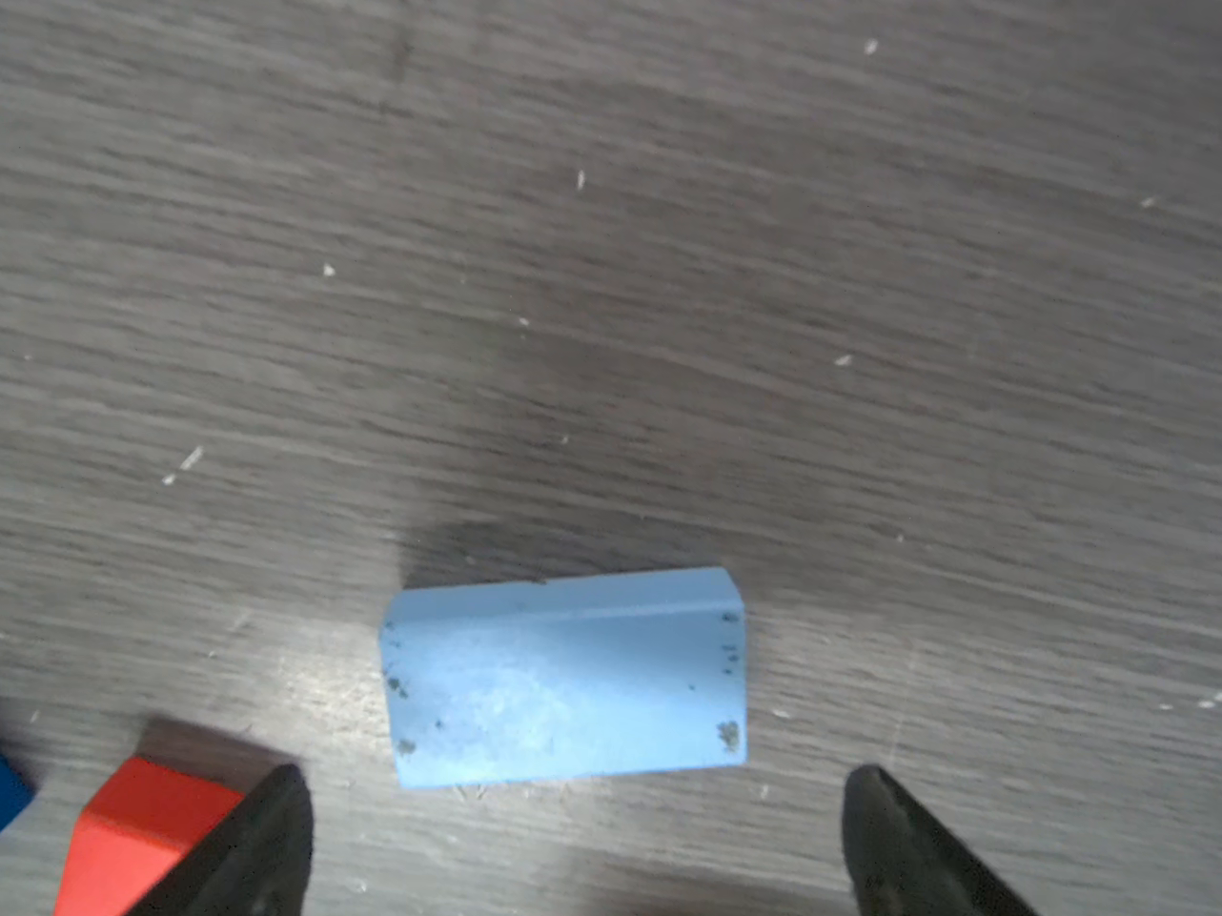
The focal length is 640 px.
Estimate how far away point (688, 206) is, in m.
0.106
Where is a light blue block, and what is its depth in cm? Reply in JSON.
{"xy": [553, 677], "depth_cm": 10.6}
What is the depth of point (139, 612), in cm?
12.0
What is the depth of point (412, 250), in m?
0.107
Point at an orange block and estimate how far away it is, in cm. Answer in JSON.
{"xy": [152, 812], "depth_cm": 11.5}
